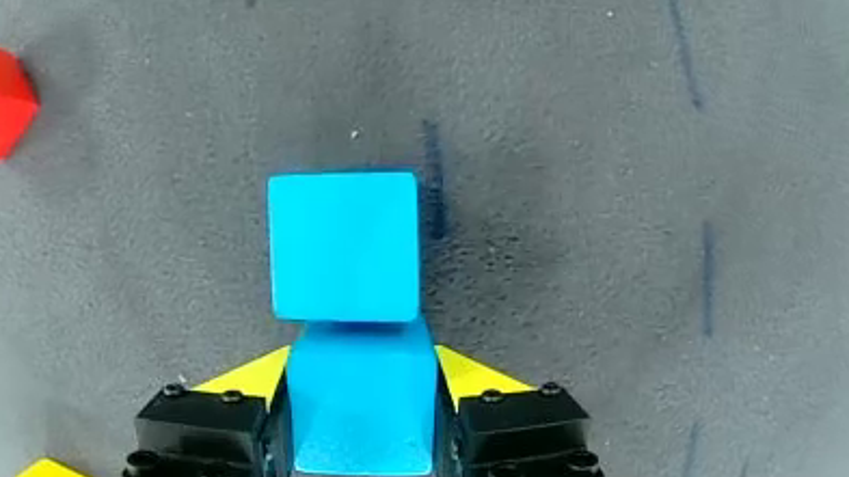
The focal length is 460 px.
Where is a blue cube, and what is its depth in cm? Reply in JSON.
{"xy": [344, 229], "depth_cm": 8.9}
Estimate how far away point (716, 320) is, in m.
0.109
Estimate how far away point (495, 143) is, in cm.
11.6
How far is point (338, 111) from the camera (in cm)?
12.0
